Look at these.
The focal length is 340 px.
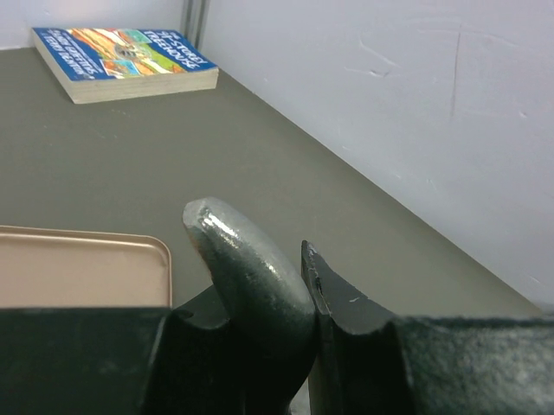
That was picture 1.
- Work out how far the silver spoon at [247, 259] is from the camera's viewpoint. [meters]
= 0.062
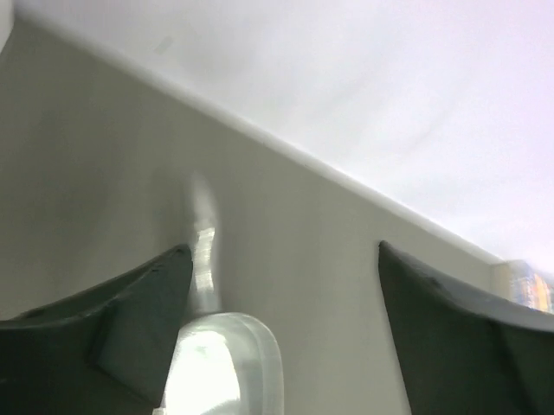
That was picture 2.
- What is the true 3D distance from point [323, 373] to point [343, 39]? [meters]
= 0.269
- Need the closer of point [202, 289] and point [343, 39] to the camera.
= point [343, 39]
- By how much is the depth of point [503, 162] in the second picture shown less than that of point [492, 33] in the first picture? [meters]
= 0.051
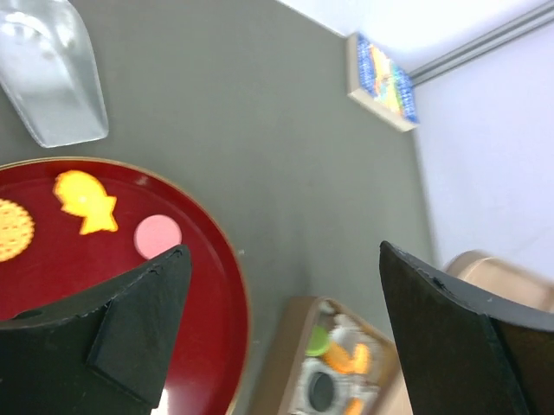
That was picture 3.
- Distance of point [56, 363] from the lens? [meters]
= 0.064
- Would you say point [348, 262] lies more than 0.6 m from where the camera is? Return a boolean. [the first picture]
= False
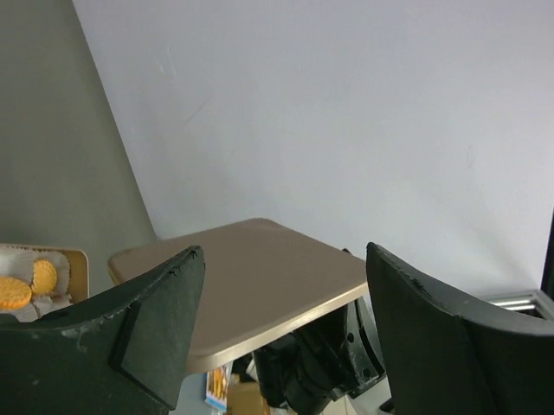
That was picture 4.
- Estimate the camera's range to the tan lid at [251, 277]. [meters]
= 0.267
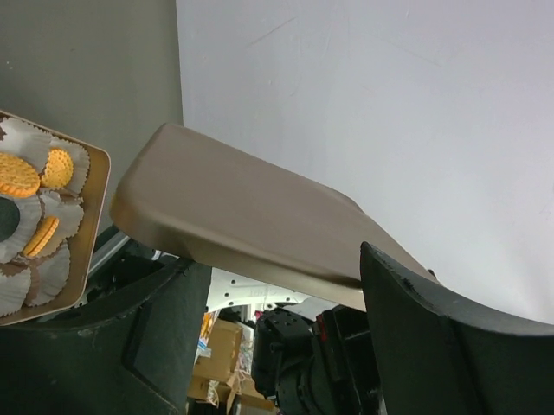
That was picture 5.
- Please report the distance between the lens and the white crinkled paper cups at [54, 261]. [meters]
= 0.384
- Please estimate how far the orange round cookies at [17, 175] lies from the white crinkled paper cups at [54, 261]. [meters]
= 0.115
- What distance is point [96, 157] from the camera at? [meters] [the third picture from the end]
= 0.320
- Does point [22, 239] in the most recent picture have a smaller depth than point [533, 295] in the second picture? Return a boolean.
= True
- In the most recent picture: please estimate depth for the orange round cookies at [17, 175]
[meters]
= 0.316
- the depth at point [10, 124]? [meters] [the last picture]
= 0.298
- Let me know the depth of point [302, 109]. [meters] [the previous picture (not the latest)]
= 0.707
